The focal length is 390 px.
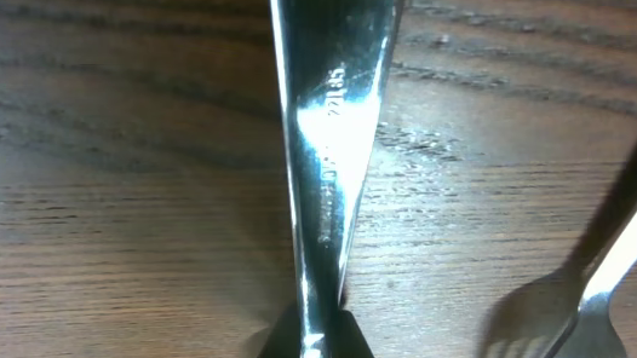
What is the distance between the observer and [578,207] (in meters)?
0.08

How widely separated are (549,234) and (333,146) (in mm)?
56

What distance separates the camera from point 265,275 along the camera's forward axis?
84 millimetres

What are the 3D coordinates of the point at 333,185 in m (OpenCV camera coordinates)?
(0.003, 0.001, 0.067)

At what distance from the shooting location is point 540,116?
65 millimetres

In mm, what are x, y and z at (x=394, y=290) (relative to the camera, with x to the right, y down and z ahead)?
(18, 27, 93)

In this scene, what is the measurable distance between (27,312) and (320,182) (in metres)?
0.07

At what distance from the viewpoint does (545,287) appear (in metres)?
0.10

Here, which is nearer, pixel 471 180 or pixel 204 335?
pixel 471 180

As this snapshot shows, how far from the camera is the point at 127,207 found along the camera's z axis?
6.8 cm

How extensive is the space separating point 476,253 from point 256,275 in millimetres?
49

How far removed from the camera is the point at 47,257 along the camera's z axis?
7.3 cm

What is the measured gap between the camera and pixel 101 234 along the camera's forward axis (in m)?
0.07

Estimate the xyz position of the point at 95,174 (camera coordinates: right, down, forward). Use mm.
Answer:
(-36, -1, 62)

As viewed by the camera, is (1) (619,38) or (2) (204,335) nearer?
(1) (619,38)

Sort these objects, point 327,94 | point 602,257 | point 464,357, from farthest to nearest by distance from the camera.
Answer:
point 464,357 > point 602,257 > point 327,94

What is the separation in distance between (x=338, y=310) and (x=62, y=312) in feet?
0.20

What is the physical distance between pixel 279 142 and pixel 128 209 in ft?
0.10

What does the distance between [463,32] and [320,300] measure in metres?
0.06

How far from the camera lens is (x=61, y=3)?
4.6 centimetres

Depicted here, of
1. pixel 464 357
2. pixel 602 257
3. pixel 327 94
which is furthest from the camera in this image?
pixel 464 357

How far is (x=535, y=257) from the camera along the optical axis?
0.09m

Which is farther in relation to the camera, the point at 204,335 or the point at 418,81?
the point at 204,335
